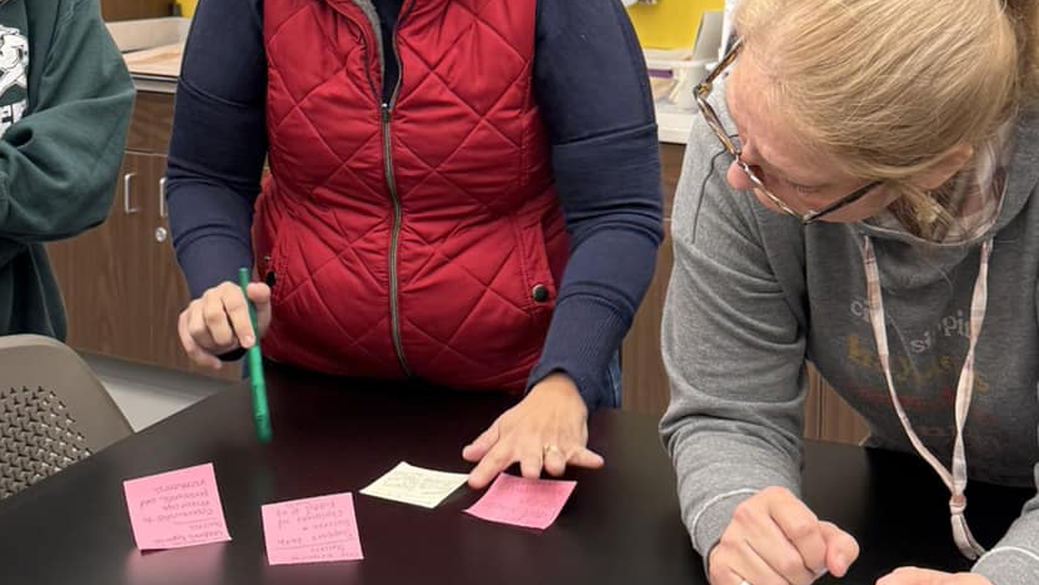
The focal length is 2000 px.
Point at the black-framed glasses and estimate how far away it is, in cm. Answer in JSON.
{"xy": [745, 160], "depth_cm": 130.0}
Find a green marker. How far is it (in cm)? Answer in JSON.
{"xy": [254, 371], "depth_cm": 161.1}
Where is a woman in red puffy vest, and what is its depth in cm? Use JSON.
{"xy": [416, 99], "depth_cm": 166.2}
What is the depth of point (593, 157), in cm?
168.6
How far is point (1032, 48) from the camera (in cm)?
126.9
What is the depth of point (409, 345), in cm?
170.7
